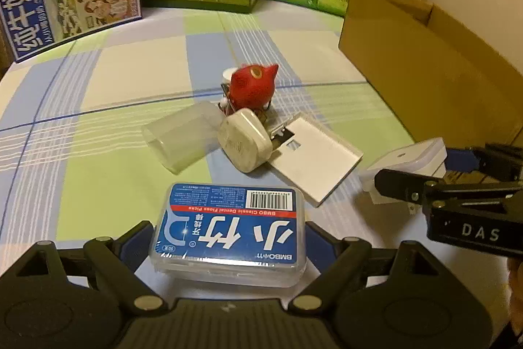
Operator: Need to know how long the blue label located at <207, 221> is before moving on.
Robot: ~74 millimeters
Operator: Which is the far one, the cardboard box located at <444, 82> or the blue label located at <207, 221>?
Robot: The cardboard box
